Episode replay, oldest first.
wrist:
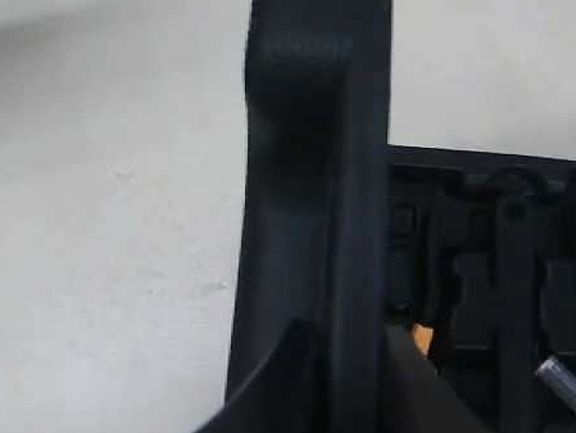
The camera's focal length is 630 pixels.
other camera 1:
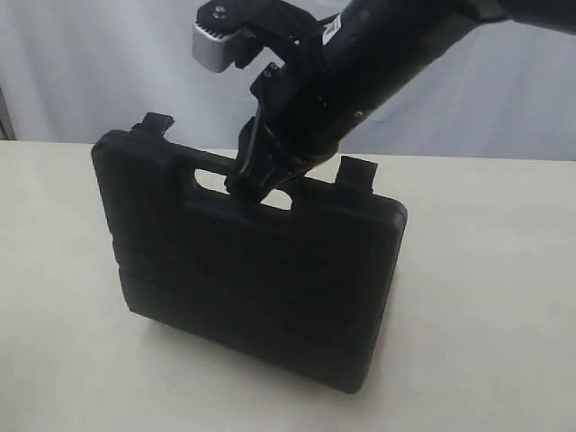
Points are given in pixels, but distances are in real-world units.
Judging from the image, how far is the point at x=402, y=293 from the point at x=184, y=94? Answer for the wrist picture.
Roughly 19 centimeters
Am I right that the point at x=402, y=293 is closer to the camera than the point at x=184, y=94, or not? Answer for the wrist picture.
Yes
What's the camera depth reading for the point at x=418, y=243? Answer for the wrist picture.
Roughly 35 centimeters
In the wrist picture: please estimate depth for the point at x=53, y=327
Roughly 38 centimeters
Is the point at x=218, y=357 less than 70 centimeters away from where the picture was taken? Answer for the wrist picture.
Yes
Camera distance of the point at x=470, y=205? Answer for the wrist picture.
Roughly 36 centimeters
